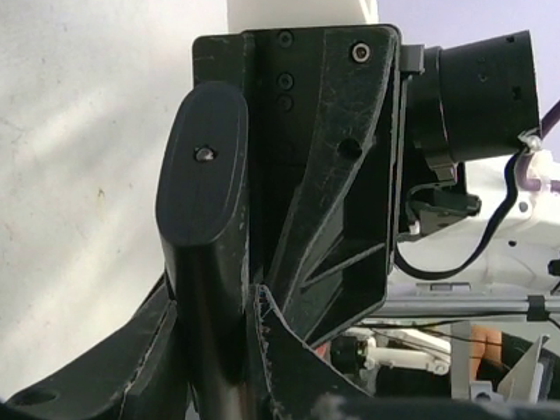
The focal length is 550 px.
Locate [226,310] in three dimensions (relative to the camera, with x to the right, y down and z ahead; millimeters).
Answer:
(-10, 19, 104)

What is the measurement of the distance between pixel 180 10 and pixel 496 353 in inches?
28.21

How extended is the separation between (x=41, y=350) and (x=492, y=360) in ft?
2.59

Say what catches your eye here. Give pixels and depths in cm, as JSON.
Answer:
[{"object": "remote control", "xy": [204, 198], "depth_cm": 9.3}]

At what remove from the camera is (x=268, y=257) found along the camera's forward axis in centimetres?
21.7

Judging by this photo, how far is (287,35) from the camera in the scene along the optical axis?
0.20 m

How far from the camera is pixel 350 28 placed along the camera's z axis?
0.18 meters

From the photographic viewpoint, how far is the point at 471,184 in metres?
0.34

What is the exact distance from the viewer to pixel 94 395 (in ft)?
0.23

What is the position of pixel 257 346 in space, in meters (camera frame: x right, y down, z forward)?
(-0.004, 0.024, 0.096)

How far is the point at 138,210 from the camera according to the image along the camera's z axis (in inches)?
17.81

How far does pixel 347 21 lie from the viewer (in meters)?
0.21

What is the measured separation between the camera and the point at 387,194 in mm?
201

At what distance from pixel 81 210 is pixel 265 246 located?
20.1cm

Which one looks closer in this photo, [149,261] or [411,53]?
[411,53]

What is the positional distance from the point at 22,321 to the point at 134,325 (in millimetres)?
237

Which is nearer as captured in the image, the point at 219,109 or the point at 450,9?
the point at 219,109
